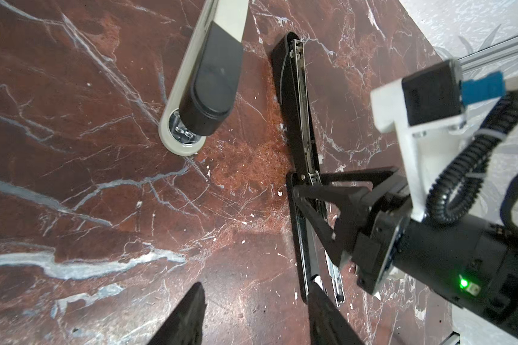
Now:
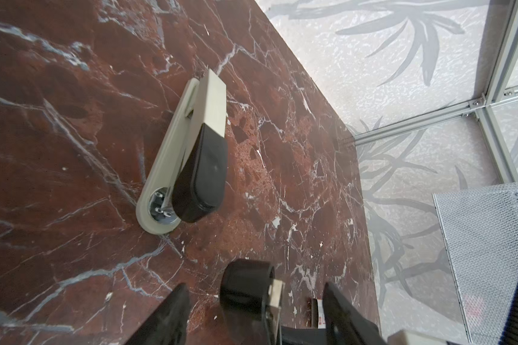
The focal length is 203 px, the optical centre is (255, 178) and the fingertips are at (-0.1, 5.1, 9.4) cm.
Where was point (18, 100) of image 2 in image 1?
[40, 15]
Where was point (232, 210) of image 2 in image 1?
[264, 141]
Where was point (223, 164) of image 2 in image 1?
[235, 68]
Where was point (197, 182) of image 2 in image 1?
[198, 83]
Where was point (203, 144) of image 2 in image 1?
[208, 43]
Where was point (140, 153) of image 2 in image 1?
[159, 72]
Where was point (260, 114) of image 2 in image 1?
[304, 30]
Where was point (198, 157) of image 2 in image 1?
[201, 56]
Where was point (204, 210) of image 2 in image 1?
[210, 117]
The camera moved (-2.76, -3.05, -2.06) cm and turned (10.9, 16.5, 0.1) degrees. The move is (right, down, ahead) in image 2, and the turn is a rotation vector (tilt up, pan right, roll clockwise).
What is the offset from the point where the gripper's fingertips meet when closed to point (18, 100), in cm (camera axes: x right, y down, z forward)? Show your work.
In image 1: (40, 15)
Lens distortion: small
Without the rotation = (40, 15) rotated by (-10.9, -16.5, -0.1) degrees = (-84, 17)
Disparity in x = -84 - 18 = -102 px
Pixels from centre = -84 - 255 = -339 px
Depth = (focal length × move right - pixels from centre × move ahead) / disparity = (203 × (-2.76) - (-339) × (-2.06)) / (-102) = (-560.28 - 698.34) / (-102) = -1258.62 / (-102) = 12.3 cm
Right of the camera ≈ -14.4 cm
Down from the camera ≈ -4.5 cm
Offset = (right, down, depth) - fingertips = (-14.4, -4.5, 12.3) - (-0.1, 5.1, 9.4) = (-14.3, -9.6, 2.9) cm
Between the fingers? no
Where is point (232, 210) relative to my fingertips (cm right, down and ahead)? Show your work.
In image 1: (264, 141)
Lens distortion: small, but non-square pixels can throw off triangulation
Depth ≈ 23.9 cm
Right of the camera ≈ -2.6 cm
Down from the camera ≈ 3.4 cm
Offset = (right, down, depth) - fingertips = (-2.6, 3.4, 23.9) - (-0.1, 5.1, 9.4) = (-2.5, -1.7, 14.5) cm
Between the fingers? no
